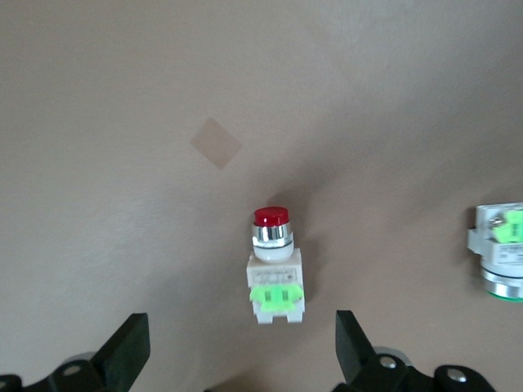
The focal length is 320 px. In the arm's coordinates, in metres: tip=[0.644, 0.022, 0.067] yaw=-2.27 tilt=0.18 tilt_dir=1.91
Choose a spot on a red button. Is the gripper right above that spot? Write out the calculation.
Red button: pixel (275, 265)
Going straight down, the gripper lands at: (255, 275)
Error right in the image ≈ 0.013 m
Error up in the image ≈ 0.006 m
Image right, in the arm's axes = (cos(yaw), sin(yaw)) = (cos(-2.27), sin(-2.27)) = (-0.644, -0.765)
Image up, in the arm's axes = (-sin(yaw), cos(yaw)) = (0.765, -0.644)
Move = error right × image right + error up × image up = 0.013 × (-0.644, -0.765) + 0.006 × (0.765, -0.644) = (-0.004, -0.014) m
Goal = tip + move = (0.644, 0.022) + (-0.004, -0.014) = (0.640, 0.008) m
Distance to move = √((-0.004)² + (-0.014)²) = 0.015 m
Lined up (within 0.02 m)? 0.015 < 0.02, so yes
